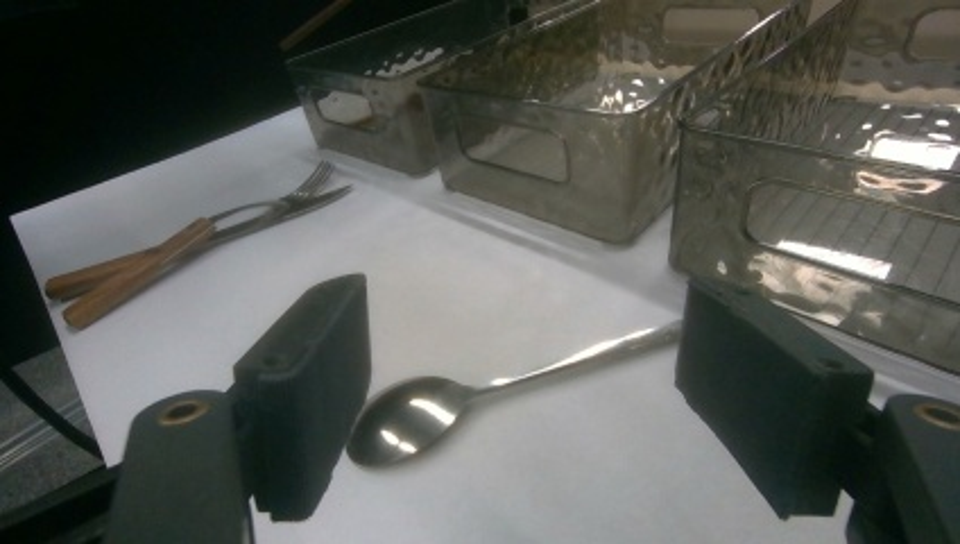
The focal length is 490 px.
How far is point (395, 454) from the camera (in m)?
0.190
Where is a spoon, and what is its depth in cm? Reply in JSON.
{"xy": [408, 418], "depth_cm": 20.1}
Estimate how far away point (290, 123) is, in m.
0.526
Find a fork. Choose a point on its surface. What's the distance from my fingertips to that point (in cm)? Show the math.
Where the fingertips would meet: pixel (518, 300), depth ≈ 11.2 cm
Fork: pixel (114, 277), depth ≈ 30.1 cm
Forward = object depth − fingertip depth = 30.1 − 11.2 = 18.9 cm
Right of the fingertips ≈ -23.4 cm
Down from the fingertips ≈ -0.3 cm
Distance = √(forward² + right² + down²) = √(18.9² + (-23.4)² + (-0.3)²) = 30.1 cm
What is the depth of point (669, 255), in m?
0.246
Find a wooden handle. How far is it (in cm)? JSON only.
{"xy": [93, 304], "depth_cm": 28.9}
